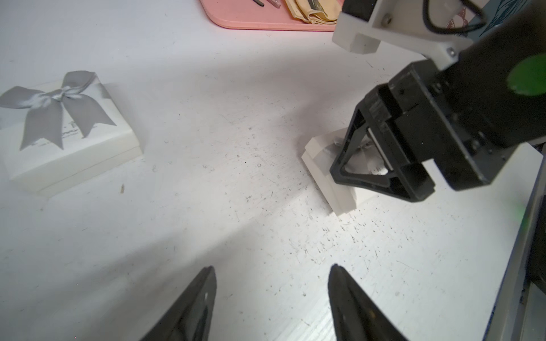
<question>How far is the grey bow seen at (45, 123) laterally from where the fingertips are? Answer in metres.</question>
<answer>Left 0.162 metres.</answer>
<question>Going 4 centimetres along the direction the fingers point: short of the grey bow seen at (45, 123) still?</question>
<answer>Yes.</answer>
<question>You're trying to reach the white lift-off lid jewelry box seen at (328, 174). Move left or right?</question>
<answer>Right.</answer>
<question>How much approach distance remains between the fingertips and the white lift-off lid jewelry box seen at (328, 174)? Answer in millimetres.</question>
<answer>105 millimetres.</answer>
